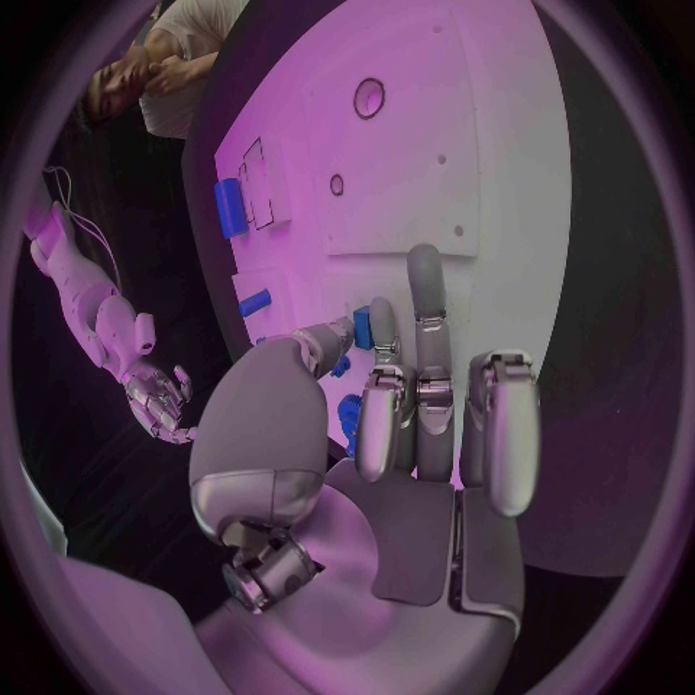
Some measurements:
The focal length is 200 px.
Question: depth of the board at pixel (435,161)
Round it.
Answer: 0.08 metres.

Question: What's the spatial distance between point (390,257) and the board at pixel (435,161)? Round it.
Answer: 0.06 metres.

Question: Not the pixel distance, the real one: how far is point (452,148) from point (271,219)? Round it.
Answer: 0.14 metres.

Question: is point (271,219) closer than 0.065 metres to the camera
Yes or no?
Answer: No.

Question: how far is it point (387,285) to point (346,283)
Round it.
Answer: 0.04 metres.

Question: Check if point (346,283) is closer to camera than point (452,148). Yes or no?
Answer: No.

